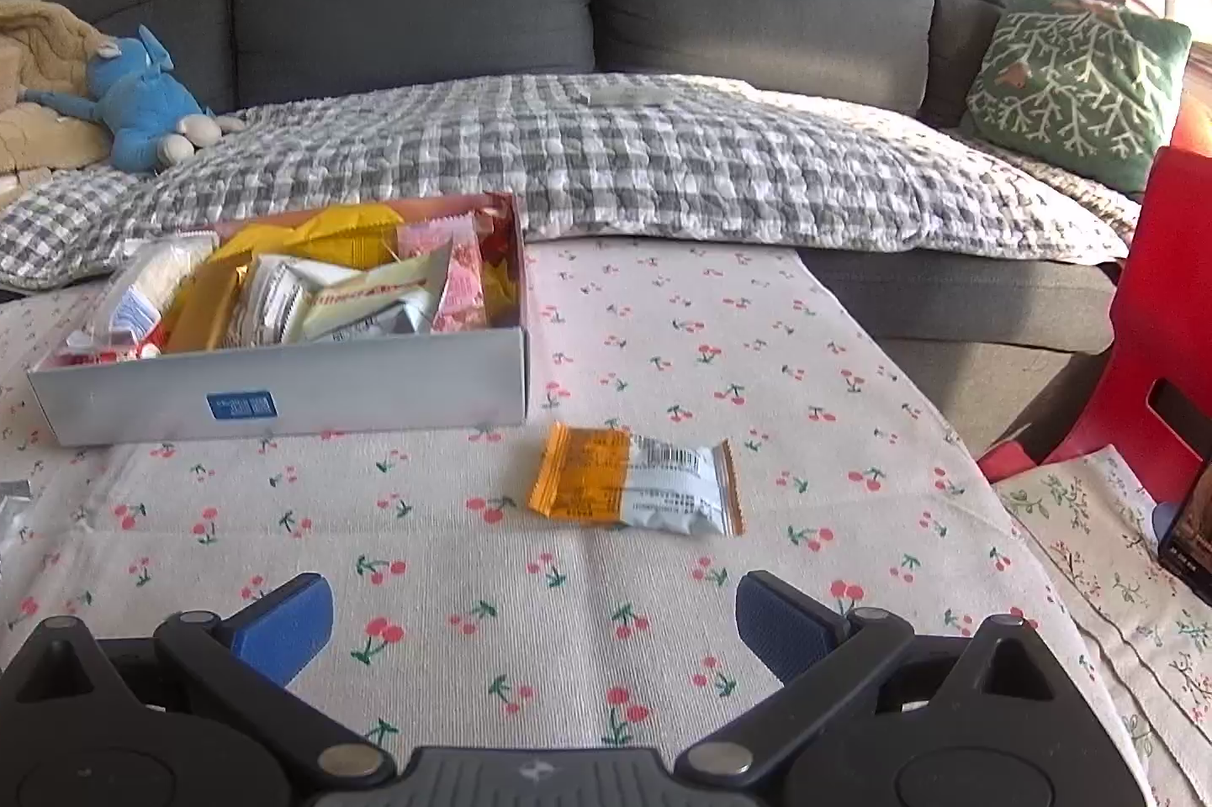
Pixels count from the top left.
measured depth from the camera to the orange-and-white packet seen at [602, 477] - 0.22 m
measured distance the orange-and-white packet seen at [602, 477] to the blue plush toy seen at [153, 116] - 0.80 m
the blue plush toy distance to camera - 0.64 m
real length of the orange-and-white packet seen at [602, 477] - 0.07 m
